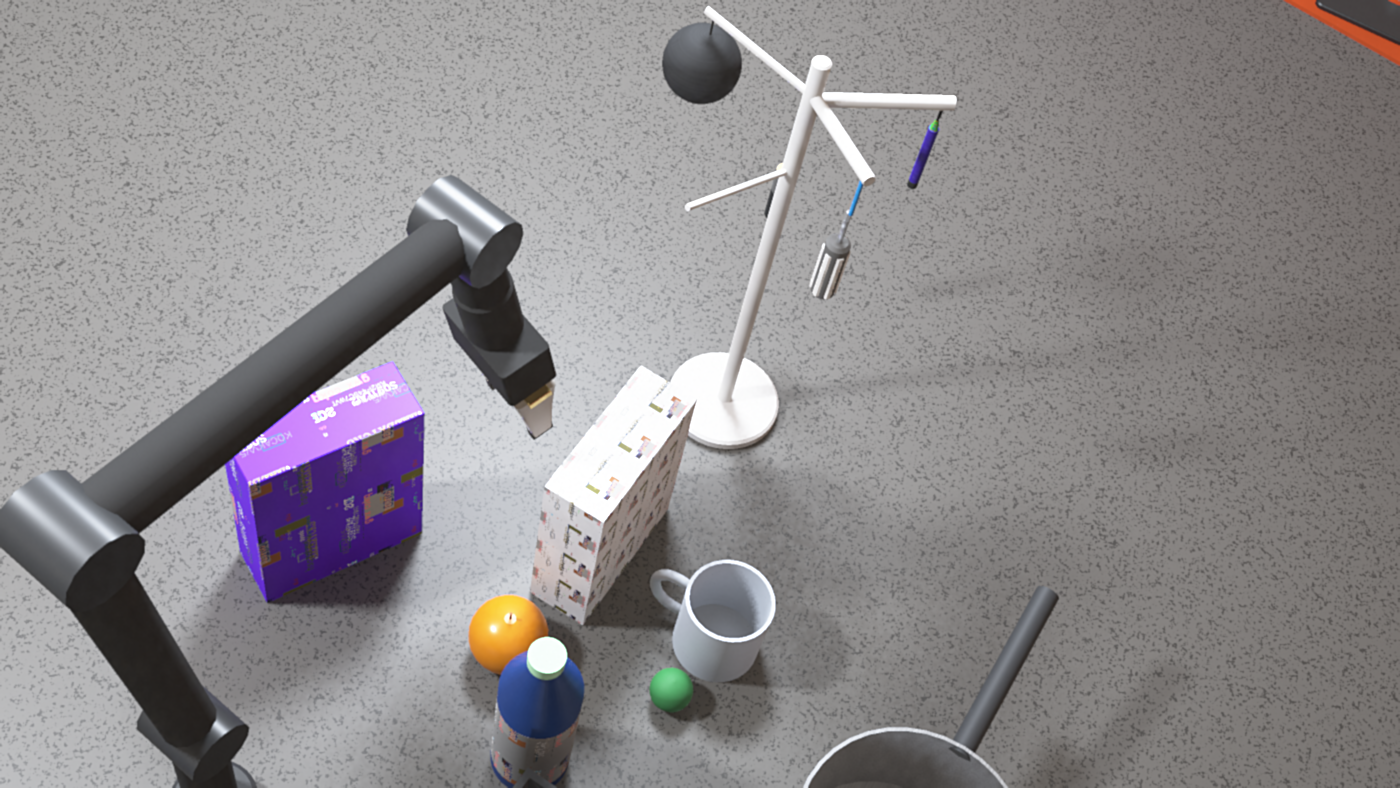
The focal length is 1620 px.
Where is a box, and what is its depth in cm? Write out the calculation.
Position in the image: (330, 482)
Endpoints: (235, 522), (423, 438)
Size in pixels = √((423 − 235)² + (522 − 438)²) = 206 px
True size ≈ 17.9 cm
Depth = focal length × true size / size in pixels = 1620 × 17.9 / 206 = 140.8 cm
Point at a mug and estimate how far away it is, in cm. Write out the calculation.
Position in the image: (722, 612)
Endpoints: (703, 566), (742, 673)
Size in pixels = √((742 − 703)² + (673 − 566)²) = 114 px
True size ≈ 10.4 cm
Depth = focal length × true size / size in pixels = 1620 × 10.4 / 114 = 147.8 cm
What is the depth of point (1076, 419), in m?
1.739
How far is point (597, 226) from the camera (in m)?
1.788
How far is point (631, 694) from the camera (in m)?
1.485
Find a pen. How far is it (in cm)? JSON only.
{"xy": [923, 155], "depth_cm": 137.9}
